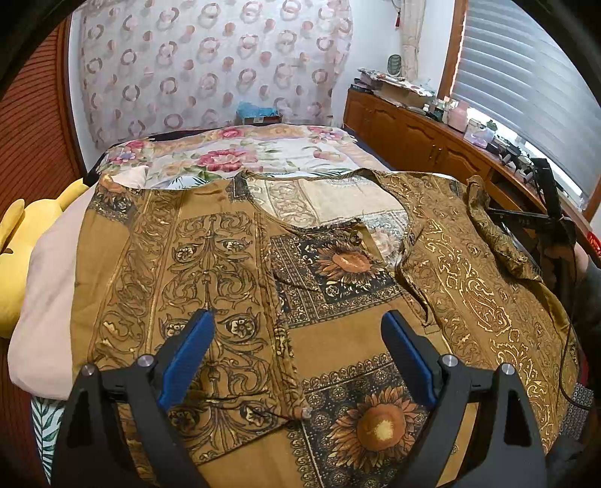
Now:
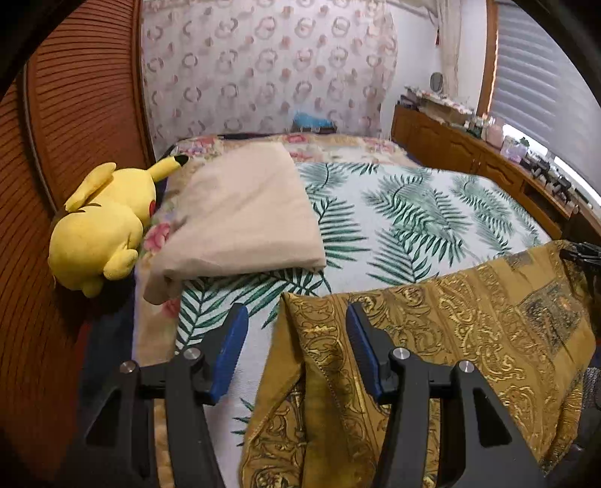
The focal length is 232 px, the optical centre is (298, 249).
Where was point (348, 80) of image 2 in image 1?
[296, 65]
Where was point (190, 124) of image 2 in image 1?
[130, 125]
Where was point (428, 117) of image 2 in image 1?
[384, 100]
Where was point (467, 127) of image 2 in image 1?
[426, 110]
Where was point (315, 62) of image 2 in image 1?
[261, 48]
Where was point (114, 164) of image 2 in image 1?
[22, 201]
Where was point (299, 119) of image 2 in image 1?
[243, 110]
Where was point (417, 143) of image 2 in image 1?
[371, 128]
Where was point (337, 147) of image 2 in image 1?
[276, 139]
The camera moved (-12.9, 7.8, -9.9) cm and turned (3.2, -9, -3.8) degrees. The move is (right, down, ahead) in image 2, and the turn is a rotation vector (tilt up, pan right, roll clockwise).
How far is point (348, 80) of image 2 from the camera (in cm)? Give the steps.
In image 1: (296, 65)
Lens distortion: too large to triangulate
Depth by eye ≈ 161.2 cm
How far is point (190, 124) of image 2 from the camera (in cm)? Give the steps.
In image 1: (130, 125)
Lens distortion: too large to triangulate
Depth by eye ≈ 161.5 cm
